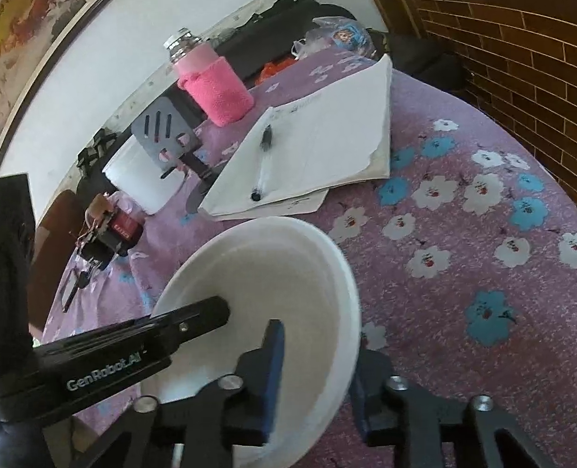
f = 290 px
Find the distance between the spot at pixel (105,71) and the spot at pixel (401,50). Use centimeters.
156.1 centimeters.
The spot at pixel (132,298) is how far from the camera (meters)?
0.283 meters.
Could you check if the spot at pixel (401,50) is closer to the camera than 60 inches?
Yep.
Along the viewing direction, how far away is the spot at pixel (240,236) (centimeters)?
15.8 centimeters.
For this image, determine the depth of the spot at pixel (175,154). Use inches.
11.7 inches.
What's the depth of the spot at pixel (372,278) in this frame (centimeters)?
14.5 centimeters.
